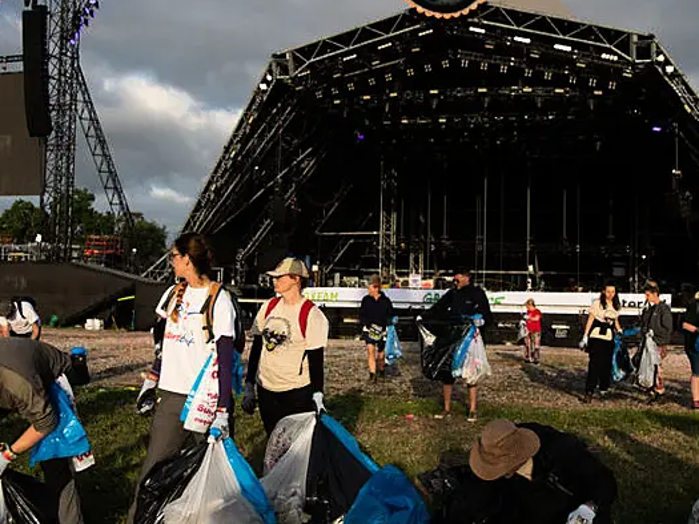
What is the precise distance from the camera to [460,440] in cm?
695

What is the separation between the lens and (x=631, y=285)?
2513cm

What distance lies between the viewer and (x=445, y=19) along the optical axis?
726 inches

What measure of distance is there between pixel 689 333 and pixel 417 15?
40.3 feet

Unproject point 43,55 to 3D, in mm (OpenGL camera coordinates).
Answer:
(-9207, 6241, -23514)

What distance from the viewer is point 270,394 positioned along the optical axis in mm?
4975

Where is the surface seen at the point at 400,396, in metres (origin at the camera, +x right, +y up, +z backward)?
(0.63, -1.67, -9.79)

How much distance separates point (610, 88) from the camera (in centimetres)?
2062

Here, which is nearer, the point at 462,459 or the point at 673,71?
the point at 462,459

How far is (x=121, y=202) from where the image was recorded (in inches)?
1105

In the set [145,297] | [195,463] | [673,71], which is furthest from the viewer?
[145,297]

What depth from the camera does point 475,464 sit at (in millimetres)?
3714

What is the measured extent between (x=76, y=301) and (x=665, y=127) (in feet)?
56.1

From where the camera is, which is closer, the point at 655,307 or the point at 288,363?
the point at 288,363

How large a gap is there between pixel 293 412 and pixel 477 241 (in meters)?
23.1

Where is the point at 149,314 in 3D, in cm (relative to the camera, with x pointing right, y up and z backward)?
(-545, -142, -2158)

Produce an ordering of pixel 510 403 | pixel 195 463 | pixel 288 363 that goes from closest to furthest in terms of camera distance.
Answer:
pixel 195 463 → pixel 288 363 → pixel 510 403

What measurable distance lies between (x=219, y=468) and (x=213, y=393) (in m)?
0.38

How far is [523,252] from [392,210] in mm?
5267

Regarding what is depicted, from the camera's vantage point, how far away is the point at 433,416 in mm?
8185

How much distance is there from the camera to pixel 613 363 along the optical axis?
986cm

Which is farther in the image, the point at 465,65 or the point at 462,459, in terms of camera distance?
the point at 465,65

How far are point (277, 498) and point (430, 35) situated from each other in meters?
16.8
